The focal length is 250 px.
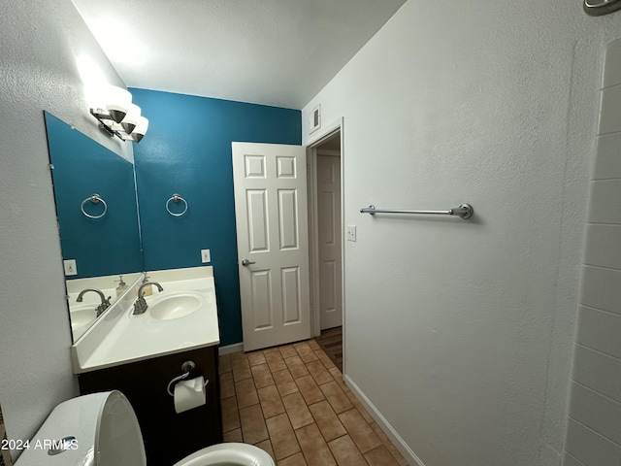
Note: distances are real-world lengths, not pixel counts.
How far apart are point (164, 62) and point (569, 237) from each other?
7.30 feet

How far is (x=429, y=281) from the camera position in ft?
3.74

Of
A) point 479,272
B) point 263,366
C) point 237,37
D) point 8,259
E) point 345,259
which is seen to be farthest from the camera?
point 263,366

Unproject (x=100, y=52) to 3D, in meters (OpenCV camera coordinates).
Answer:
(-1.21, -1.03, 1.42)

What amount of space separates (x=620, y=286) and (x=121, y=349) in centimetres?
171

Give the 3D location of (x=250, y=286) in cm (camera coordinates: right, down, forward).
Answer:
(-56, 51, 233)

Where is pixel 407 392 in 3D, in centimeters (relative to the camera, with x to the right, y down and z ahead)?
(52, 86, 133)

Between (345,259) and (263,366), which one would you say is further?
(263,366)

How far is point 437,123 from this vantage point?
1.06 metres

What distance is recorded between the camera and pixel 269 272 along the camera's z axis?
2.38 meters

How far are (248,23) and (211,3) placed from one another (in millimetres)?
193

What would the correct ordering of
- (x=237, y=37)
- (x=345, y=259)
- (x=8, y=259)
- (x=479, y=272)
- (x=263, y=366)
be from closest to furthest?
(x=8, y=259) < (x=479, y=272) < (x=237, y=37) < (x=345, y=259) < (x=263, y=366)

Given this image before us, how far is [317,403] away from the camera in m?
1.74

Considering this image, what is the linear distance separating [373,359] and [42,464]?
58.2 inches

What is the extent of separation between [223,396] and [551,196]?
2191 millimetres

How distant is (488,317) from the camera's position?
905 millimetres

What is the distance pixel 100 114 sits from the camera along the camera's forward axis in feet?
4.34

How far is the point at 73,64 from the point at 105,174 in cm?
53

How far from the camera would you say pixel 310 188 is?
2.47m

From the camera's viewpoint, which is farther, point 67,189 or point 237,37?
point 237,37

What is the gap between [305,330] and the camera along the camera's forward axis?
2.55 meters

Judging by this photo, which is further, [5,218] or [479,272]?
[479,272]

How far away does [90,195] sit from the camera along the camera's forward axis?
1.23 metres
